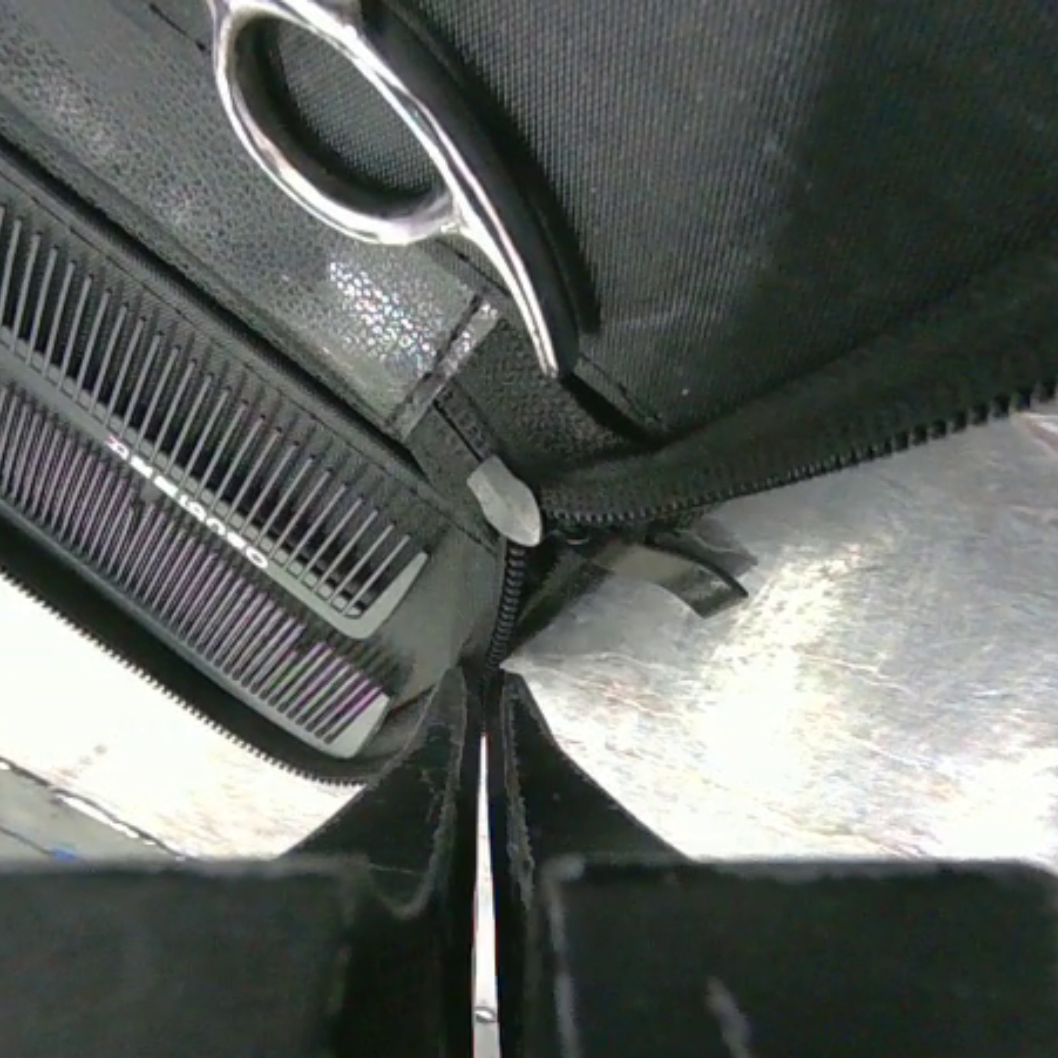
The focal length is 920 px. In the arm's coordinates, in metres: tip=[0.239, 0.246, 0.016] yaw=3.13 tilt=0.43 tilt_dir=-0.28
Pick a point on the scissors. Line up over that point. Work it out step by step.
Scissors: at (475, 205)
Spot straight below the gripper: (488, 693)
Offset right in the image ≈ 0.005 m
Offset up in the image ≈ 0.084 m
Image right, in the arm's axes = (cos(yaw), sin(yaw)) = (cos(3.13), sin(3.13)) = (-1.000, 0.012)
Image up, in the arm's axes = (-sin(yaw), cos(yaw)) = (-0.012, -1.000)
Move = offset right × image right + offset up × image up = 0.005 × (-1.000, 0.012) + 0.084 × (-0.012, -1.000) = (-0.006, -0.084) m
Goal = tip + move = (0.239, 0.246) + (-0.006, -0.084) = (0.233, 0.162) m
Length of the move = √((-0.006)² + (-0.084)²) = 0.084 m
Lined up before the move (within 0.02 m)? 0.084 ≥ 0.02, so no
